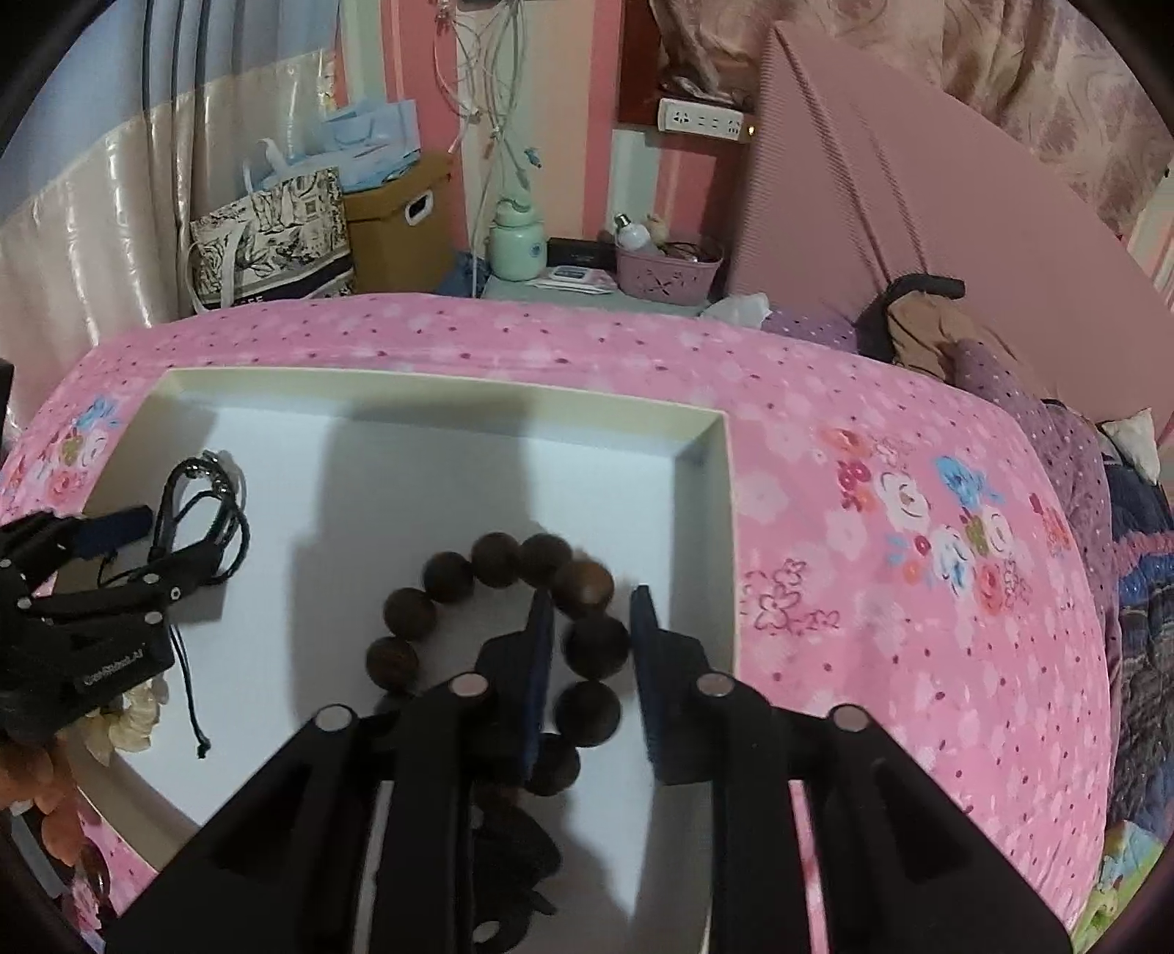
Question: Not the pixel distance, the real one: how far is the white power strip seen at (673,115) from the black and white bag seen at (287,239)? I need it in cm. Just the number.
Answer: 63

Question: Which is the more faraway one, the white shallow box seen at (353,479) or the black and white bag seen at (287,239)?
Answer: black and white bag

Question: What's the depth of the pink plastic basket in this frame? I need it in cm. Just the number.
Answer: 76

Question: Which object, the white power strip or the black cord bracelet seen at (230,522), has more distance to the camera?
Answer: white power strip

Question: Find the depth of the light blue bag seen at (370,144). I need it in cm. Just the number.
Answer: 57

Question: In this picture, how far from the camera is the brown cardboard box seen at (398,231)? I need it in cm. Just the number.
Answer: 61

